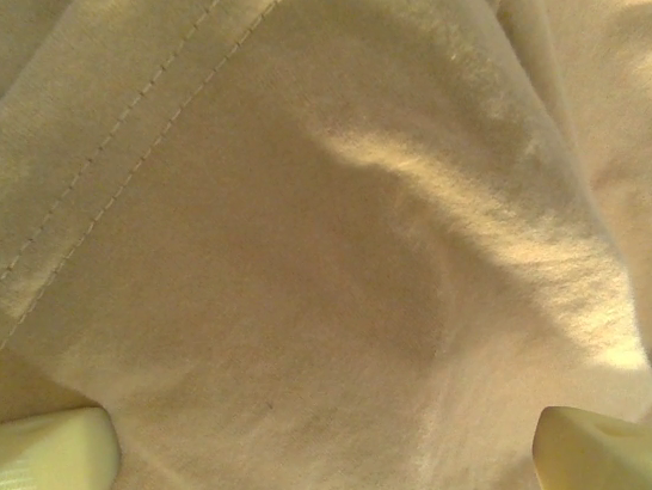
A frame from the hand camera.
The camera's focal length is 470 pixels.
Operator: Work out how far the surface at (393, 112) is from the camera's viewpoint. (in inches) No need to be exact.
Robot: 4 inches.
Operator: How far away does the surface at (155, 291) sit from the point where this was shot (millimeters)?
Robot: Depth: 85 millimeters.
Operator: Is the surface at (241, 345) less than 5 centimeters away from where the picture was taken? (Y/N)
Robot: N
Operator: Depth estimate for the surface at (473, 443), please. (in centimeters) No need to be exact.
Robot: That's 12 centimeters.
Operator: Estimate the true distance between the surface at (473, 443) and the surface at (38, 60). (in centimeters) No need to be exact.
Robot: ~12 centimeters
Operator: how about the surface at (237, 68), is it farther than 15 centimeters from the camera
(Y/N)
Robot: N
